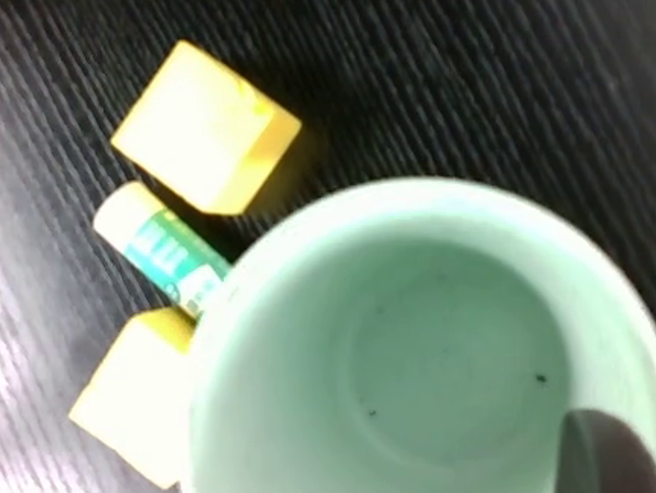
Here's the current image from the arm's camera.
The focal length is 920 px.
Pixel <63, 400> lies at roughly 318 millimeters from the camera.
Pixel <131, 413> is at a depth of 275 millimeters.
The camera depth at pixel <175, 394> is 274 millimeters.
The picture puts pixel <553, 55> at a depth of 289 millimeters.
